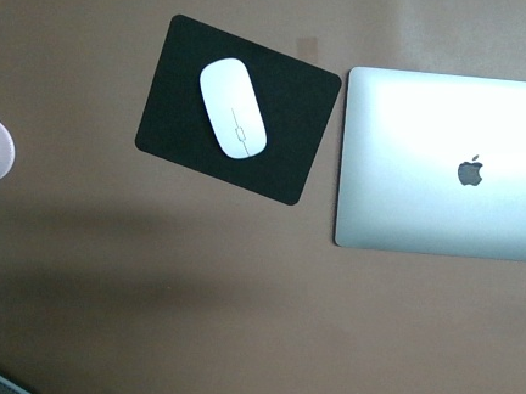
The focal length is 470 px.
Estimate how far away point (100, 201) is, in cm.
57.1
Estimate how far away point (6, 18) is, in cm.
53.1
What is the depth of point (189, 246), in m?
0.58
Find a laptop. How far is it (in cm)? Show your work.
Pixel: (462, 165)
Opposite edges: (463, 255), (479, 78)
Span in pixels = √((479 - 463)² + (255 - 78)²) = 178 px
Physical span ≈ 20.8 cm
Distance from the camera = focal length · physical span / span in pixels = 470 · 20.8 / 178 = 54.9 cm
